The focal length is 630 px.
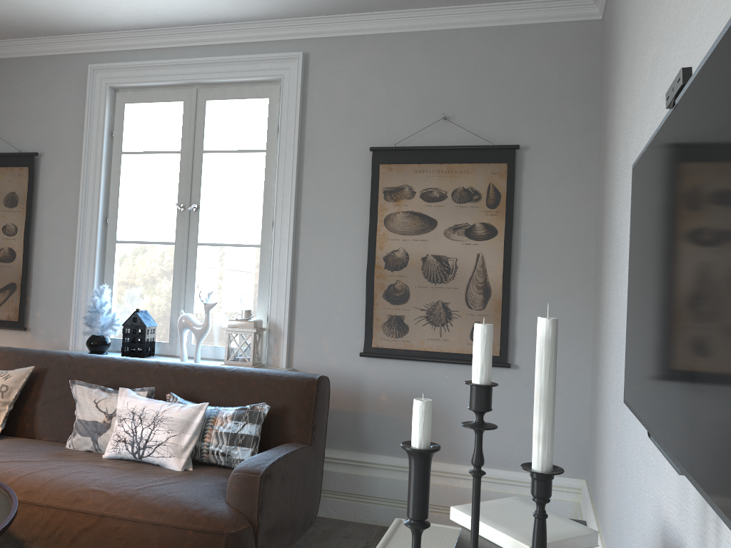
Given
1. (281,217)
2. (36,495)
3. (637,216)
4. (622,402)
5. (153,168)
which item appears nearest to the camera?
(637,216)

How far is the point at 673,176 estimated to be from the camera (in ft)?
3.60

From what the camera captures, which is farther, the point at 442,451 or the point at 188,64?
the point at 188,64

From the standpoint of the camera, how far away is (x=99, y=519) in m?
2.29

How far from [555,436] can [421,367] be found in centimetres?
75

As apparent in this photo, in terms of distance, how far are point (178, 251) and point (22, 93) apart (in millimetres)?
1559

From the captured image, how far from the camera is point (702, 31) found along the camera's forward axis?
1.10m

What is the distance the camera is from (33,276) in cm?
404

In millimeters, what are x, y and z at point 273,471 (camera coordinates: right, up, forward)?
(-351, -772, 2424)

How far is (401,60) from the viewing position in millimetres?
3460

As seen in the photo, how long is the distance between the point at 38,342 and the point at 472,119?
9.79 ft

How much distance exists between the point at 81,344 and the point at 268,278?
50.3 inches

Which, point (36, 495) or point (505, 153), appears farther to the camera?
point (505, 153)

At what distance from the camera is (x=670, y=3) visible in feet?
4.59

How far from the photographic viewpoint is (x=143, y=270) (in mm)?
3878

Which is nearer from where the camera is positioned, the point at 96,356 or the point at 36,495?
the point at 36,495

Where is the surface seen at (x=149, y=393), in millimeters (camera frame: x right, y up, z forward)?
(-974, -558, 2855)

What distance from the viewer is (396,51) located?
11.4ft

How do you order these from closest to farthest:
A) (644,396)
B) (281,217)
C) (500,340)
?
1. (644,396)
2. (500,340)
3. (281,217)

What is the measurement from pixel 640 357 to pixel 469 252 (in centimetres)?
192

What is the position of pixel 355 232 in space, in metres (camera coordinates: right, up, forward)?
(-0.05, 0.21, 3.48)

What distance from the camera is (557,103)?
3.23 meters

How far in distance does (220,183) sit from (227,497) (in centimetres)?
199
